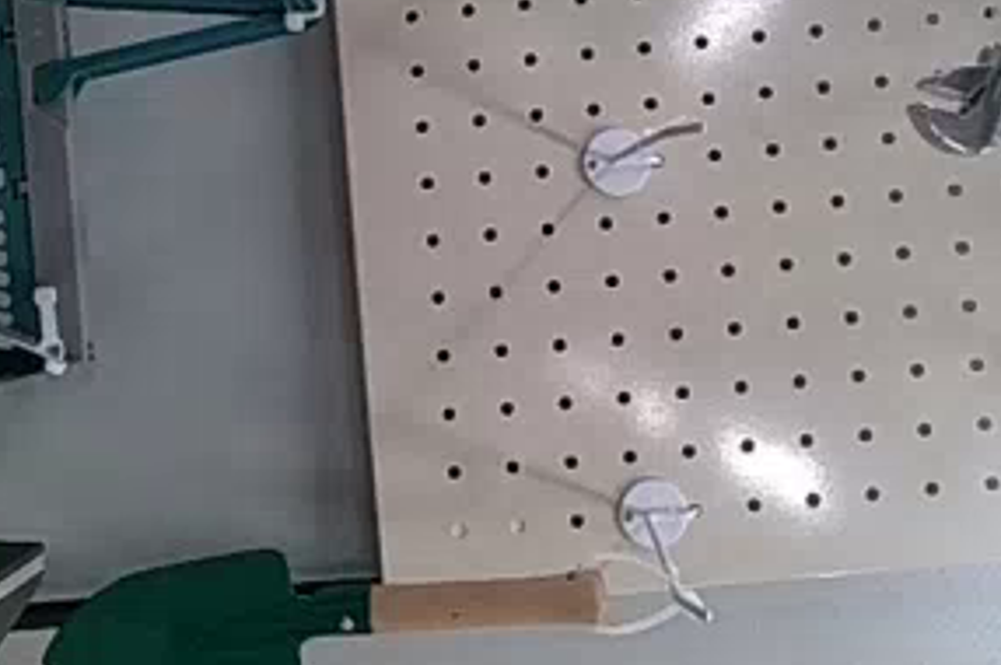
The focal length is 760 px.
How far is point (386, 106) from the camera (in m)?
0.388
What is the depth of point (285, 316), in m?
0.415
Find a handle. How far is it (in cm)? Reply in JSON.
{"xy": [554, 600], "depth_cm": 28.0}
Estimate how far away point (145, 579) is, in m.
0.289
